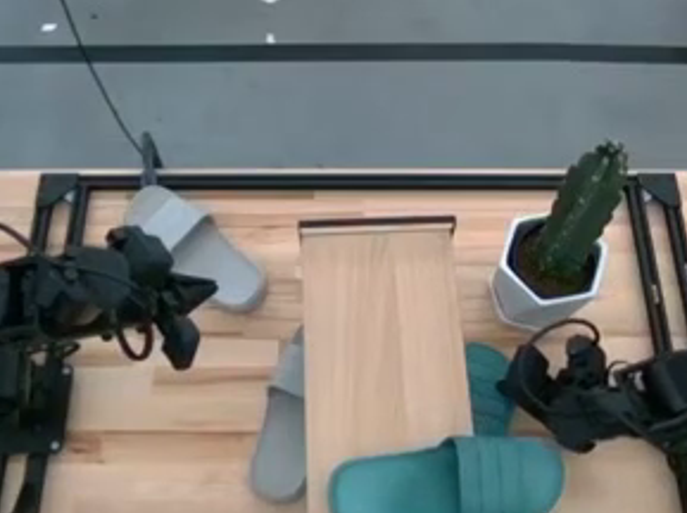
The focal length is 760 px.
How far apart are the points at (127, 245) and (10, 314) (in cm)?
13.4
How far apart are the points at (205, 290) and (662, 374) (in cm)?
51.8
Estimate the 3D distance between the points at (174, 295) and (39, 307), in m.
0.152
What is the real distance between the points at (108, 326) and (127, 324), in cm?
2.2
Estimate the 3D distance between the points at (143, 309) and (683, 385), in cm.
58.4
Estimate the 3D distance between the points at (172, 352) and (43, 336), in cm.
12.7
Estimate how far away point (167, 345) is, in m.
0.803
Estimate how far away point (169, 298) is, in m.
0.828
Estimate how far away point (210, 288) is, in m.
0.884
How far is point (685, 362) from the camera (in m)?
0.811
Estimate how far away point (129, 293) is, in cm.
79.0
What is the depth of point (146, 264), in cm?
77.5
